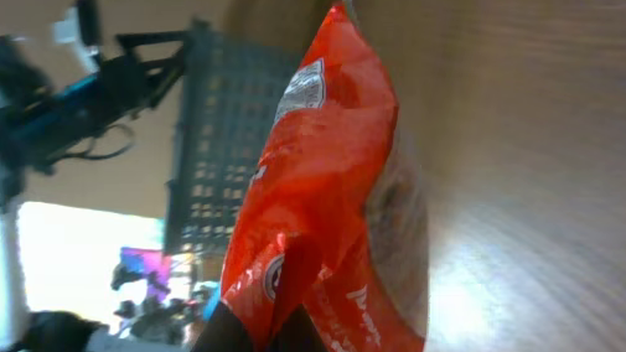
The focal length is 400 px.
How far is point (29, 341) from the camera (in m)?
0.479
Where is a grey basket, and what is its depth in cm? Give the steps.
Position in the image: (239, 71)
Edge pixels: (174, 252), (246, 44)
Apparent span = √((246 - 174)² + (252 - 44)²) = 220 px
Real span ≈ 37.5 cm
Depth = focal length × real span / apparent span = 400 × 37.5 / 220 = 68.2 cm
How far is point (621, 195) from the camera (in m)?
0.256
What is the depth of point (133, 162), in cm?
100.7
